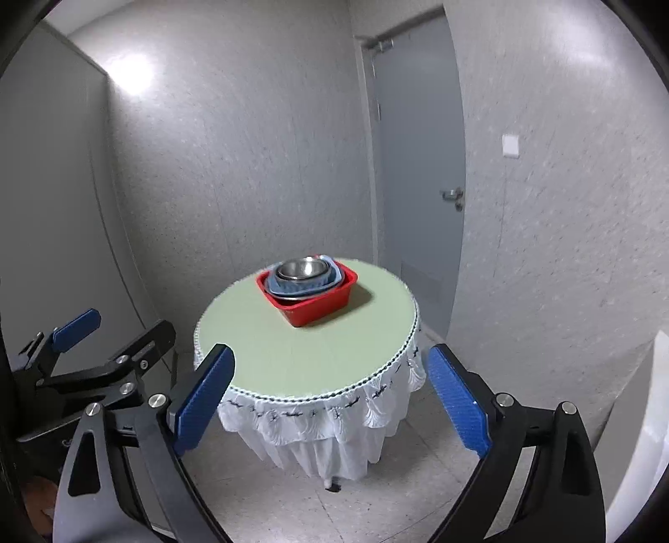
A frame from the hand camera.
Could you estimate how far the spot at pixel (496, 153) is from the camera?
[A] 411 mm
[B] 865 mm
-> B
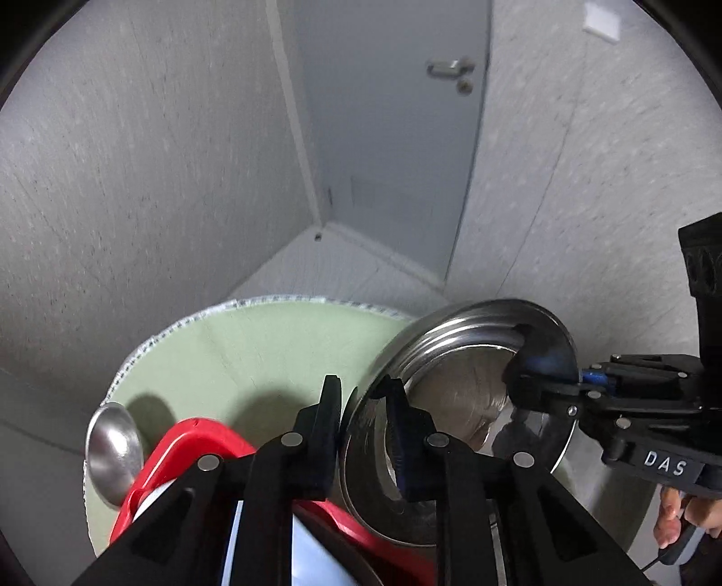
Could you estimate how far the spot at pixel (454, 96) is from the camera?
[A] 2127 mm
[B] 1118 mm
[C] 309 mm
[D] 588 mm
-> D
